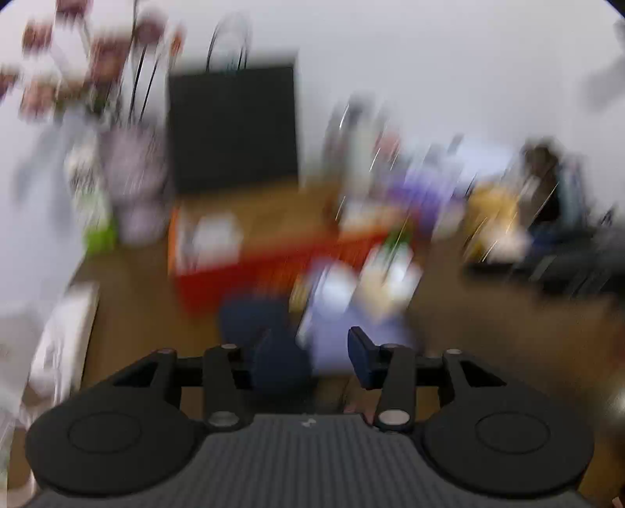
Give me the range from the camera to pixel [379, 54]. Answer: 58.9 centimeters.
which one is more distant pixel [390, 289] or pixel [413, 61] Answer: Pixel [413, 61].
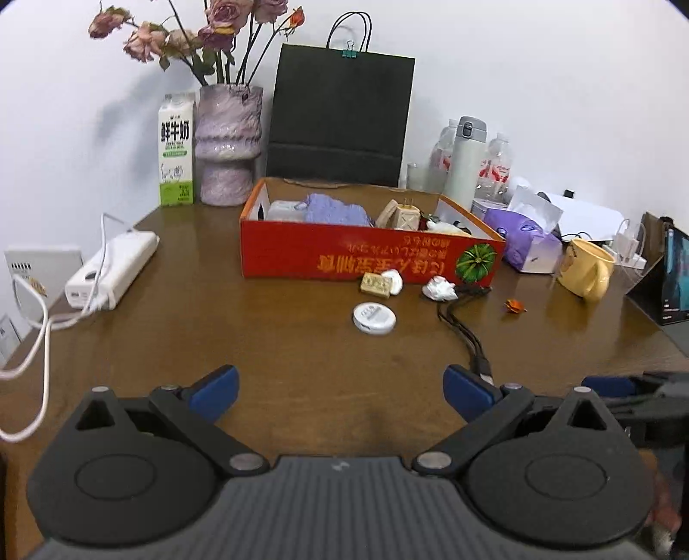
Give me the range from the camera to pixel [102, 91]. Answer: 48.7 centimeters.
which one is more distant pixel [538, 122] or pixel [242, 365] Answer: Pixel [538, 122].
